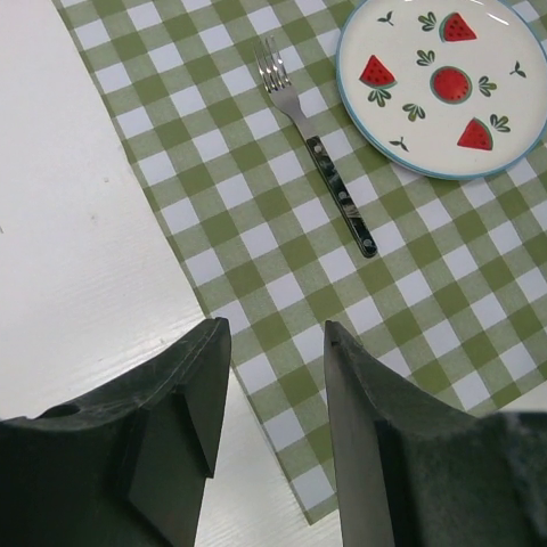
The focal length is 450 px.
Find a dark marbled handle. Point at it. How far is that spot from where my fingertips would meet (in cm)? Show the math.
Where the fingertips would meet: pixel (274, 326), depth ≈ 15.0 cm
Dark marbled handle: pixel (348, 210), depth ≈ 38.0 cm
Ahead = object depth - fingertip depth = 38.0 - 15.0 = 23.0 cm
Right of the fingertips ≈ 5.5 cm
Down from the fingertips ≈ -7.3 cm
Total distance = sqrt(ahead^2 + right^2 + down^2) = sqrt(23.0^2 + 5.5^2 + (-7.3)^2) = 24.7 cm
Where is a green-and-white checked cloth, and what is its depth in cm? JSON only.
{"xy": [505, 276], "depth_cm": 39.0}
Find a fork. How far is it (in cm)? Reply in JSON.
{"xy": [272, 68], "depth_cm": 40.8}
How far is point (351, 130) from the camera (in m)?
0.403
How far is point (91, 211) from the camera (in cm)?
36.6
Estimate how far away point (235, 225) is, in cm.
37.5
